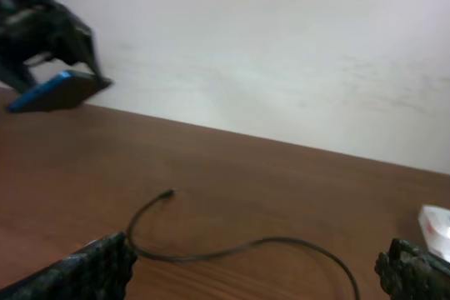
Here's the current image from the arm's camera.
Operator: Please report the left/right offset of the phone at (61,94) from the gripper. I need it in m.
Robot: Left 0.235m.
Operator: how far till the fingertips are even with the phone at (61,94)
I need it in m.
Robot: 0.239m.
